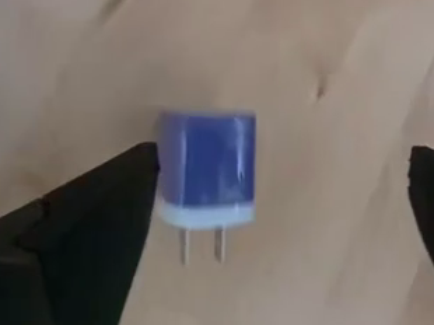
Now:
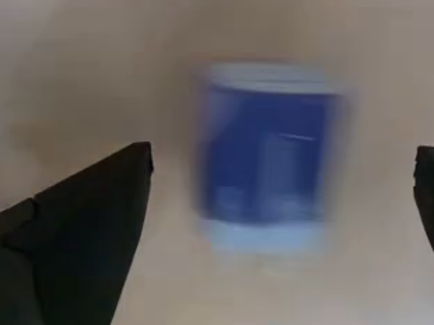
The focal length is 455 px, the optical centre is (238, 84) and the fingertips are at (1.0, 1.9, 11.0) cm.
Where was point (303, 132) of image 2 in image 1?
[232, 142]
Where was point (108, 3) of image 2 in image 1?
[92, 72]
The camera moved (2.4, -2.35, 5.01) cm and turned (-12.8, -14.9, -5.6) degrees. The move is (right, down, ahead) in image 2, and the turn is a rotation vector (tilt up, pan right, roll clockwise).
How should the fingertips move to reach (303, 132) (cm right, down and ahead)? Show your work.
In image 1: (232, 142)
Lens distortion: small
With the camera's turn undone = (232, 142) rotated by (12.8, 14.9, 5.6) degrees = (352, 45)
Parallax in y = 45 - 132 = -87 px
Pixels from centre = 45 - 84 = -39 px
Depth = (focal length × move down - pixels from centre × move ahead) / parallax = (455 × (-2.35) - (-39) × 5.01) / (-87) = (-1069.25 - (-195.39)) / (-87) = -873.86 / (-87) = 10.0 cm
Right of the camera = (x - centre x) × depth / focal length = (303 - 238) × 10.0 / 455 = 1.4 cm
Down from the camera = (y - centre y) × depth / focal length = (132 - 84) × 10.0 / 455 = 1.1 cm
From the fingertips = (right, down, depth) - fingertips = (1.4, 1.1, 10.0) - (1.0, 1.9, 11.0) = (0.4, -0.8, -1.0) cm
Between the fingers? maybe
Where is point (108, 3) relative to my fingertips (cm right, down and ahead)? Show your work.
In image 1: (92, 72)
Lens distortion: small
With the camera's turn undone = (92, 72) rotated by (12.8, 14.9, 5.6) degrees = (219, -38)
Parallax in x = 219 - 108 = 111 px
Pixels from centre = 219 - 238 = -19 px
Depth = (focal length × move right - pixels from centre × move ahead) / parallax = (455 × 2.4 - (-19) × 5.01) / 111 = (1092 - (-95.19)) / 111 = 1187.19 / 111 = 10.7 cm
Right of the camera = (x - centre x) × depth / focal length = (108 - 238) × 10.7 / 455 = -3.1 cm
Down from the camera = (y - centre y) × depth / focal length = (3 - 84) × 10.7 / 455 = -1.9 cm
From the fingertips = (right, down, depth) - fingertips = (-3.1, -1.9, 10.7) - (1.0, 1.9, 11.0) = (-4.1, -3.8, -0.3) cm
Between the fingers? no
